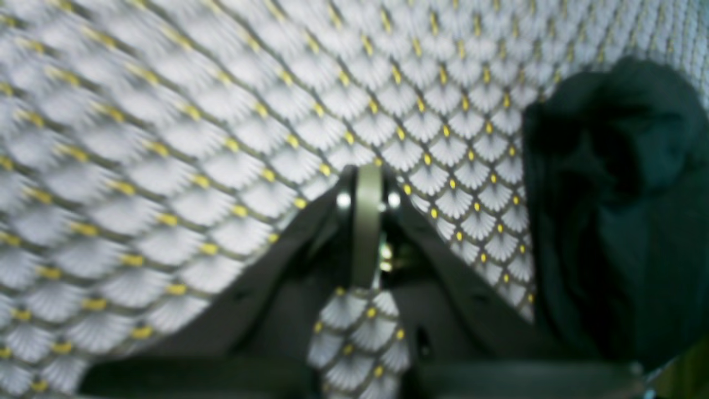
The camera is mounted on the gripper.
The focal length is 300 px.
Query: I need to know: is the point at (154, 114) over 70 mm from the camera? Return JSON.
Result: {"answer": true}
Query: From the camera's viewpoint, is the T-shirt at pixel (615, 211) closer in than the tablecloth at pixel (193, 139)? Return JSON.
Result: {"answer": false}
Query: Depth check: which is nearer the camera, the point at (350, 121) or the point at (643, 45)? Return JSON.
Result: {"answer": "point at (350, 121)"}
